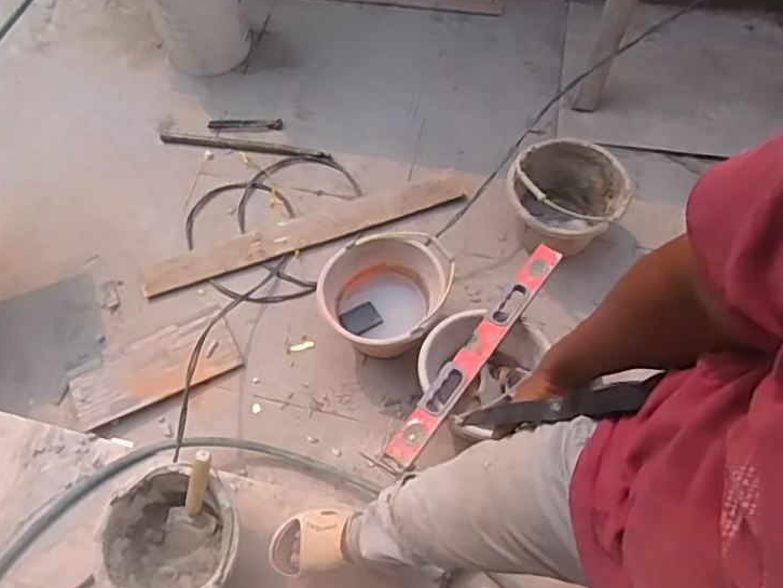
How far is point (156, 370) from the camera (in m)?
1.49
